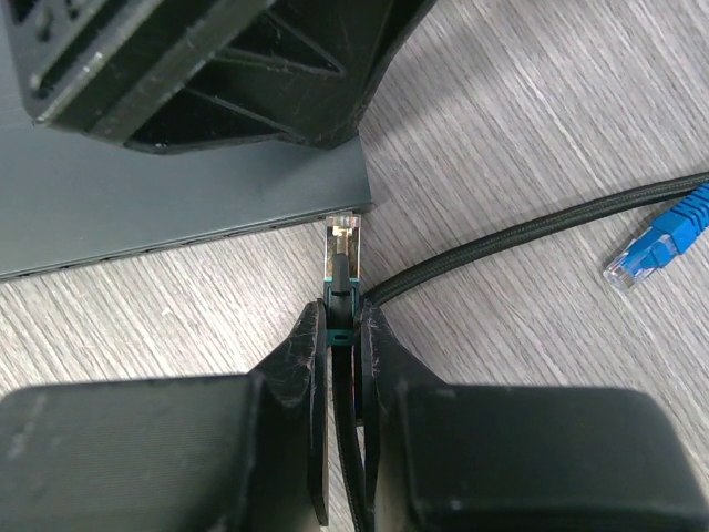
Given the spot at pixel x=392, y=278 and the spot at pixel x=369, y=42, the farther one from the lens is the spot at pixel x=392, y=278.
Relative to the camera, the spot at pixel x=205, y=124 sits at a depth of 8.2 centimeters.
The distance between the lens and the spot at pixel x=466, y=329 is 15.7 centimeters.
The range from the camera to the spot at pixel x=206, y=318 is 15.9 centimeters.
